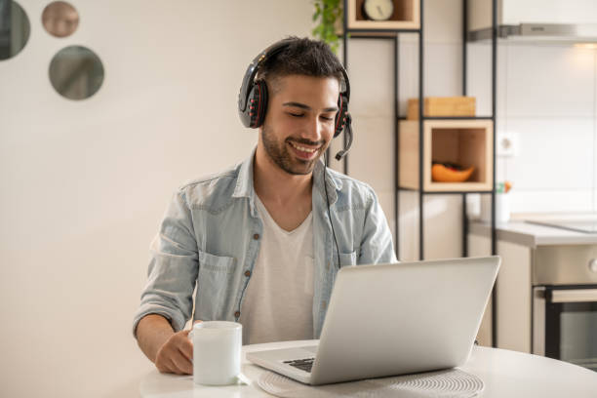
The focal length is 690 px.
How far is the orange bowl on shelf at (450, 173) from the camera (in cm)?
273.0
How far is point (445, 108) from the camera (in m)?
2.666
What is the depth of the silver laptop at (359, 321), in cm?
106.1
